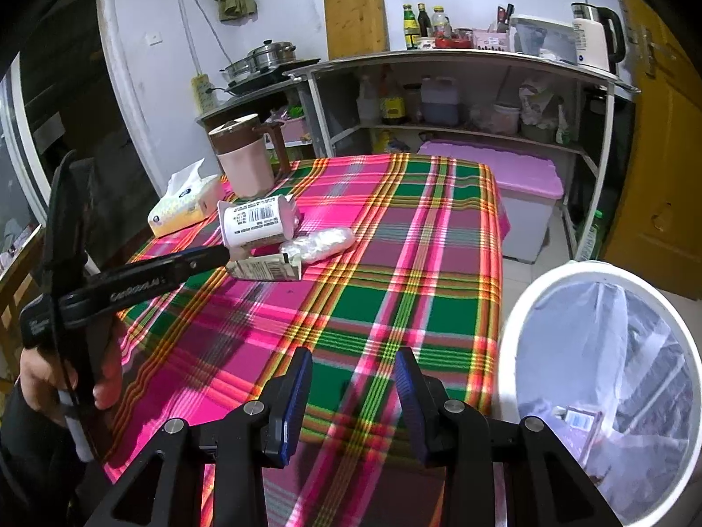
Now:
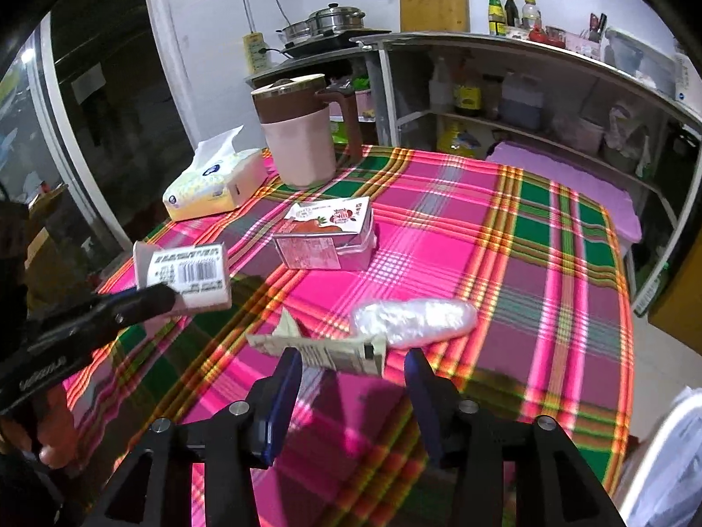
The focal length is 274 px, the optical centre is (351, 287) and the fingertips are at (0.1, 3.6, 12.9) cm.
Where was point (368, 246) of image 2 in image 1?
[291, 218]
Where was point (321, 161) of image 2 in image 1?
[263, 178]
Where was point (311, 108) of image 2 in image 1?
[253, 139]
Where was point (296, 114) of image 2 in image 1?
[242, 144]
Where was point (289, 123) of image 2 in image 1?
[238, 152]
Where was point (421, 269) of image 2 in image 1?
[326, 225]
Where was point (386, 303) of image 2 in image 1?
[298, 238]
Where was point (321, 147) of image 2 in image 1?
[262, 167]
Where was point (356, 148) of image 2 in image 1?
[286, 165]
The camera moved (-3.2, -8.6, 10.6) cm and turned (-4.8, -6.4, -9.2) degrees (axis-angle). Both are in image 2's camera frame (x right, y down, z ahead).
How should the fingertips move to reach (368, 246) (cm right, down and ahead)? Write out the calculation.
Match in image 1: (291, 218)
Lens distortion: too large to triangulate
Depth by eye ≈ 20.2 cm
Right of the camera = (x − centre x) × depth / focal length = (368 − 351) × 20.2 / 274 = 1.3 cm
Down from the camera = (y − centre y) × depth / focal length = (246 − 287) × 20.2 / 274 = -3.0 cm
Offset = (right, down, depth) − fingertips = (1.3, -3.0, 20.2) − (0.1, 3.6, 12.9) = (1.2, -6.6, 7.3) cm
Would the fingertips close on that exact spot? no
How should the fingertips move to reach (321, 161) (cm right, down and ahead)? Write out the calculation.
Match in image 1: (263, 178)
Lens distortion: too large to triangulate
Depth by eye ≈ 29.8 cm
Right of the camera ≈ -3.5 cm
Down from the camera ≈ -14.9 cm
Offset = (right, down, depth) − fingertips = (-3.5, -14.9, 29.8) − (0.1, 3.6, 12.9) = (-3.6, -18.5, 16.9) cm
Would the fingertips close on that exact spot? no
